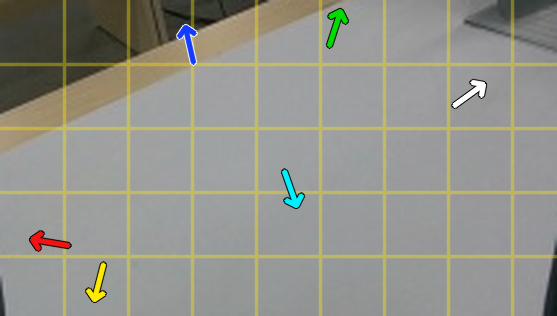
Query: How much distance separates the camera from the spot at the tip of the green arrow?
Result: 52.1 centimetres.
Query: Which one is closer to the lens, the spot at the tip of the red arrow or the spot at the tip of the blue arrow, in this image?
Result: The spot at the tip of the red arrow, it seems.
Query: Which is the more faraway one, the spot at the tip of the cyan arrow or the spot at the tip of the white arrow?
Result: The spot at the tip of the white arrow is further.
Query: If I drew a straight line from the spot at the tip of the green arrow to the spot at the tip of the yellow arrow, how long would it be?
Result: About 35.3 centimetres, straight-line.
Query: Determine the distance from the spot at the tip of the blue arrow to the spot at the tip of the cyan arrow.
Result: I get 193.1 centimetres.
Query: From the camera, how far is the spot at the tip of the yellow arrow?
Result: The camera is 27.3 centimetres from the spot at the tip of the yellow arrow.
